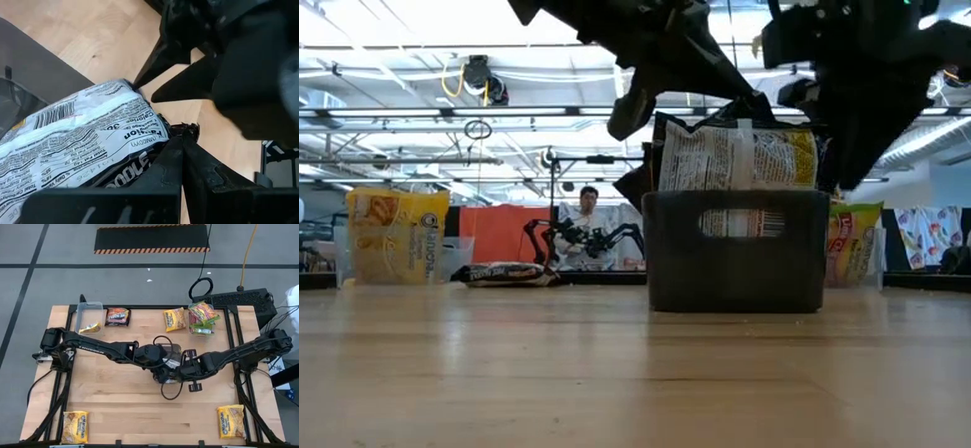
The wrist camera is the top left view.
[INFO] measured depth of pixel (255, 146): 42.2 centimetres.
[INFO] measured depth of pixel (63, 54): 27.4 centimetres.
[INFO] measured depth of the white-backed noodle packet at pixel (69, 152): 12.5 centimetres.
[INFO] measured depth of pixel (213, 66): 16.9 centimetres.
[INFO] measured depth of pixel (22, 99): 23.0 centimetres.
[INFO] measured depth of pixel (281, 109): 8.3 centimetres.
